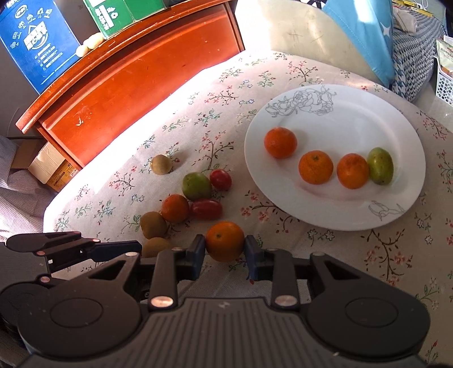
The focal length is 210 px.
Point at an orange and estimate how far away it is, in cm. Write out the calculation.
Location: (224, 241)
Edge pixels: (224, 221), (224, 262)
Apparent span = 262 - 221 = 41 px
Actual span: about 2.9 cm
Distance = focal length * actual span / apparent span = 210 * 2.9 / 41 = 14.9 cm
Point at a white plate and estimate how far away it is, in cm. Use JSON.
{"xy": [340, 218], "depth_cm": 15.0}
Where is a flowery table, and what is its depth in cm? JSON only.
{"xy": [344, 246], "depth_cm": 14.9}
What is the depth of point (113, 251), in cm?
17.2
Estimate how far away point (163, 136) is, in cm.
31.0
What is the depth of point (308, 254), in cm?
15.6
